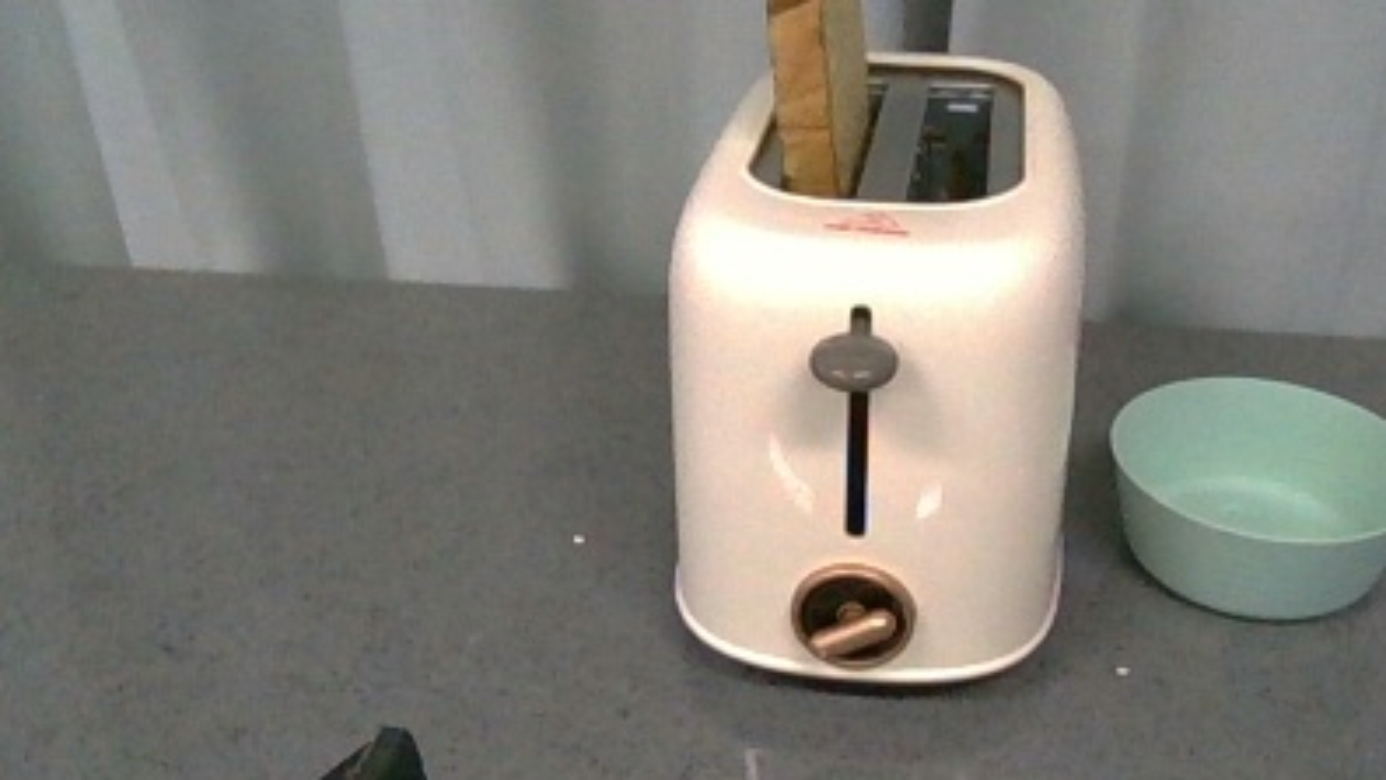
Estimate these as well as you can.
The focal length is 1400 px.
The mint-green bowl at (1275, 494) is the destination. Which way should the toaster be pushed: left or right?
right
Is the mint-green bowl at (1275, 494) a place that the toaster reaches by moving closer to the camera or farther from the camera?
farther
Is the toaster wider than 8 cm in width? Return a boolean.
true
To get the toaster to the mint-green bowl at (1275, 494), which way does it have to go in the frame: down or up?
down
